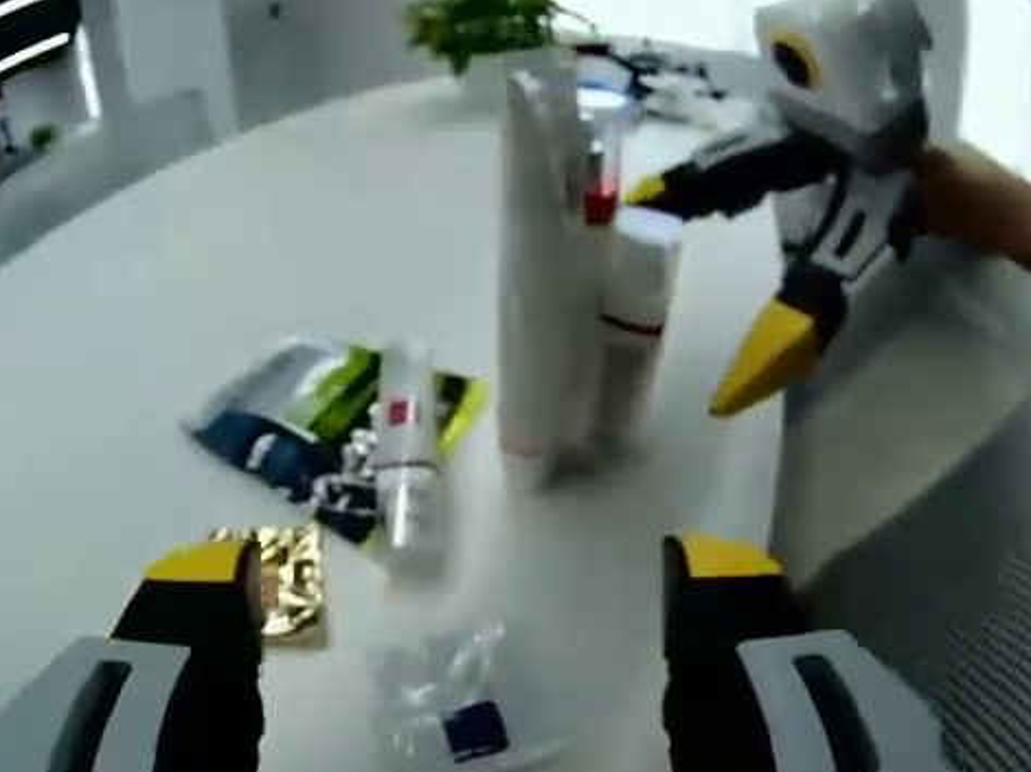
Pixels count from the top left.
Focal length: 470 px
<question>Versus the green plant located at [496, 7], is the gold foil packet located at [292, 551] closer or farther in camera depth?</question>
<answer>closer</answer>
<question>Can you confirm whether the smaller white bottle located at [409, 441] is wider than 50 mm?</question>
<answer>no</answer>
<question>In the picture, does the path from the smaller white bottle located at [409, 441] to the green plant located at [496, 7] go down or up?</question>
<answer>up</answer>
<question>Given the gold foil packet located at [292, 551], is the green plant located at [496, 7] left or right of it in the image?</question>
<answer>right</answer>
<question>Express, in the camera's frame, the shift needed to bring the smaller white bottle located at [409, 441] to the location of the gold foil packet located at [292, 551]: left/right, up/down, forward/back.</question>
<answer>55 mm left / 53 mm down / 12 mm back</answer>
